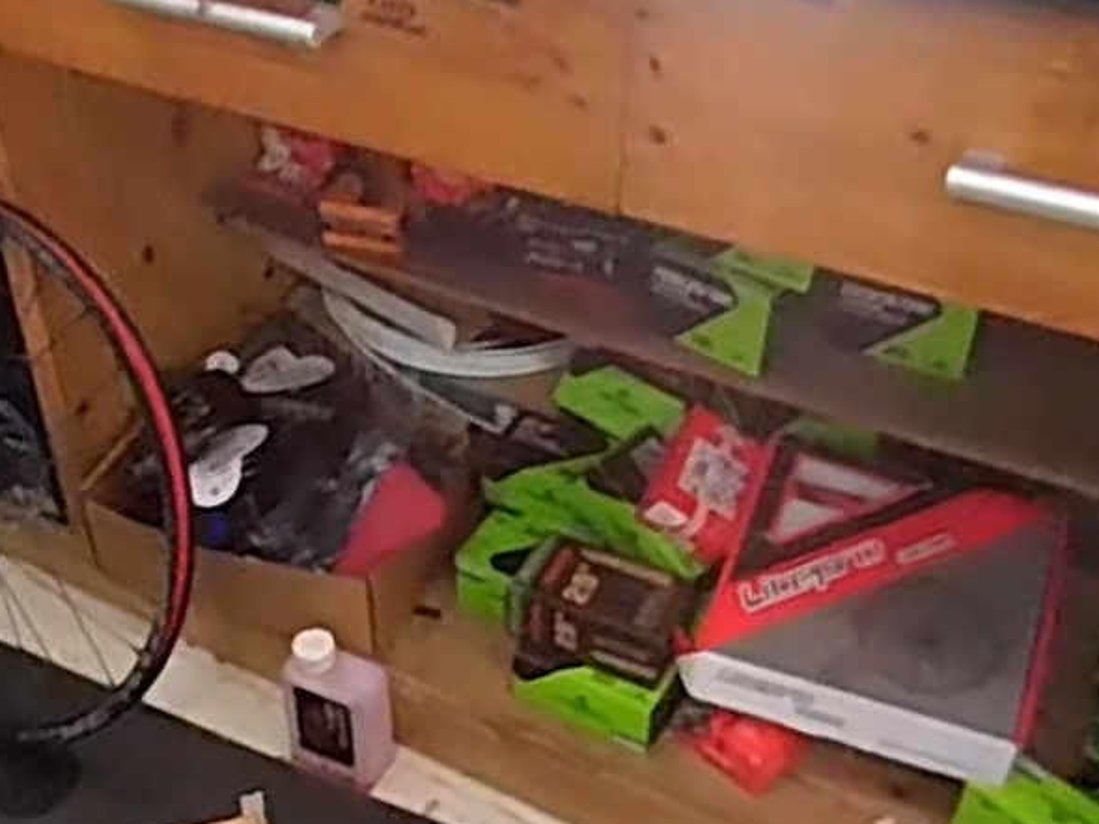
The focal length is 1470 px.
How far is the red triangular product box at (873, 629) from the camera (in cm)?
119.7
